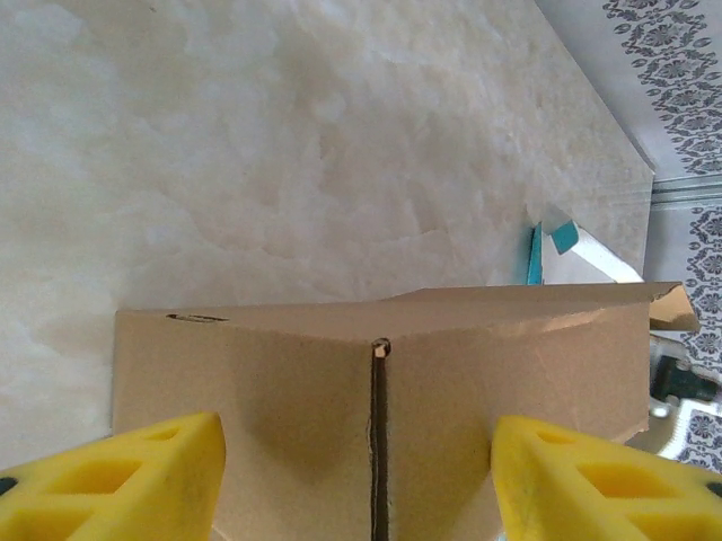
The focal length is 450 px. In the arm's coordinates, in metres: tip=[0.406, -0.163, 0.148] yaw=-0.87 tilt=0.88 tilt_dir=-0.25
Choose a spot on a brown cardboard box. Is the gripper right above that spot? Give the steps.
Brown cardboard box: at (357, 440)
Spot straight below the gripper: (357, 436)
Error right in the picture ≈ -0.012 m
Error up in the picture ≈ 0.005 m
Picture right, in the arm's axes = (cos(yaw), sin(yaw)) = (cos(-0.87), sin(-0.87)) = (0.645, -0.764)
Picture up, in the arm's axes = (-sin(yaw), cos(yaw)) = (0.764, 0.645)
Move = error right × picture right + error up × picture up = -0.012 × (0.645, -0.764) + 0.005 × (0.764, 0.645) = (-0.004, 0.012) m
New position = tip + move = (0.406, -0.163) + (-0.004, 0.012) = (0.402, -0.151) m
Length of the move = √((-0.004)² + 0.012²) = 0.013 m
Lined up (within 0.02 m)? 0.013 < 0.02, so yes
